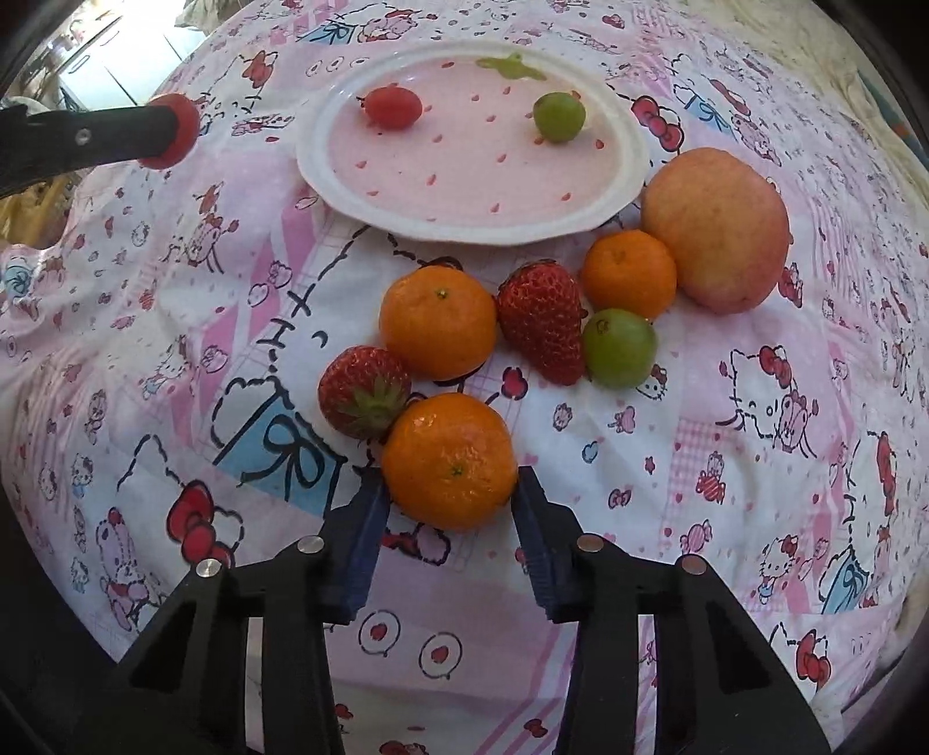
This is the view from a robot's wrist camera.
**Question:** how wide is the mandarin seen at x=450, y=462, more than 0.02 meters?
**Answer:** yes

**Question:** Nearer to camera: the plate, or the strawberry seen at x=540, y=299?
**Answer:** the strawberry

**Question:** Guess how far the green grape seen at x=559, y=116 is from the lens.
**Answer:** 0.154 meters

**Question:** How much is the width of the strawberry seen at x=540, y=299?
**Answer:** 0.031 meters

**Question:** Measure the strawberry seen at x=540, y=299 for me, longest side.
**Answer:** 0.045 meters

